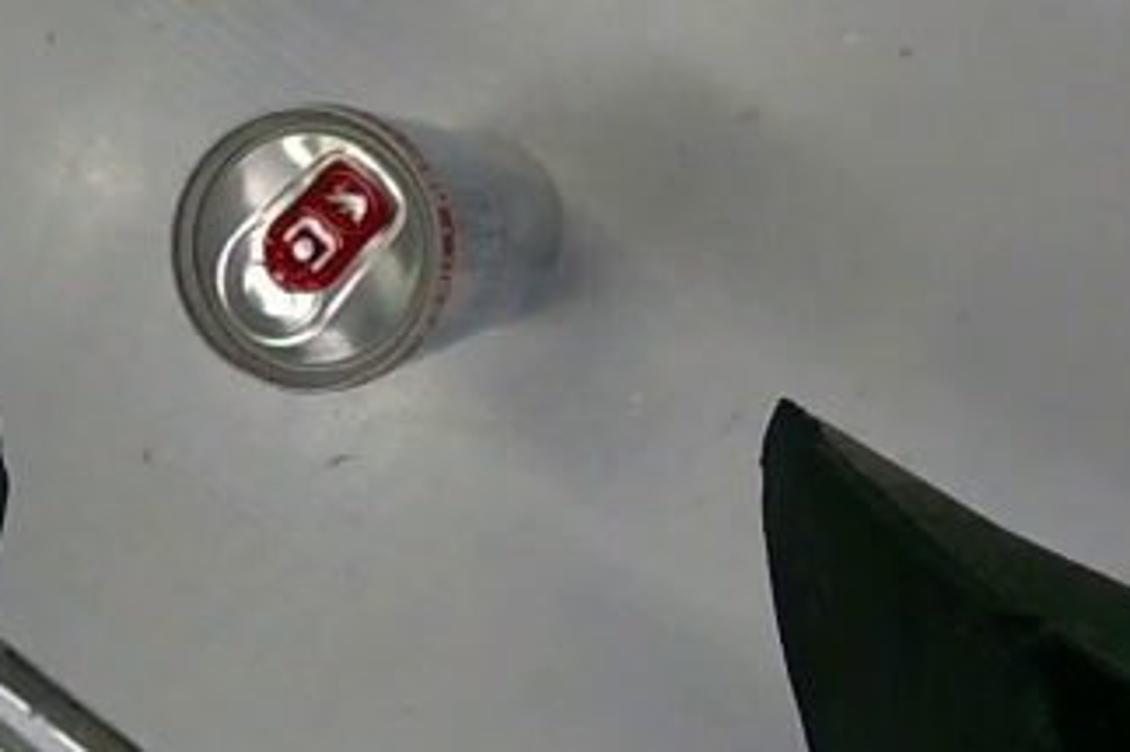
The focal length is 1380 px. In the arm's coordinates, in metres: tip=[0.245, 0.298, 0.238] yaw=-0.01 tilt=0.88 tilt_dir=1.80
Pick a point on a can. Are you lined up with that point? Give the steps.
Can: pixel (344, 243)
Where the gripper would land if lowered vertically: (648, 320)
Gap right in the picture ~ -0.036 m
Gap up in the picture ~ 0.021 m
Picture right, in the arm's axes = (cos(yaw), sin(yaw)) = (cos(-0.01), sin(-0.01)) = (1.000, -0.010)
Picture up, in the arm's axes = (-sin(yaw), cos(yaw)) = (0.010, 1.000)
Move = gap right * picture right + gap up * picture up = -0.036 * (1.000, -0.010) + 0.021 * (0.010, 1.000) = (-0.036, 0.021) m
Target = tip + move = (0.245, 0.298) + (-0.036, 0.021) = (0.209, 0.319) m
Length of the move = sqrt((-0.036)**2 + 0.021**2) = 0.042 m
Lined up (within 0.02 m)? 0.042 >= 0.02, so no
